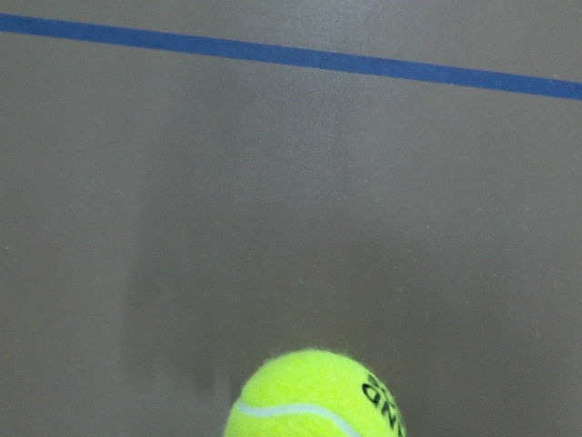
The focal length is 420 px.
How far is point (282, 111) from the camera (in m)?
0.232
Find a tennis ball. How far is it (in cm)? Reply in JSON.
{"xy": [310, 391], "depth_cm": 14.9}
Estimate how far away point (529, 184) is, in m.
0.227
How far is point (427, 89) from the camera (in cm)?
23.5
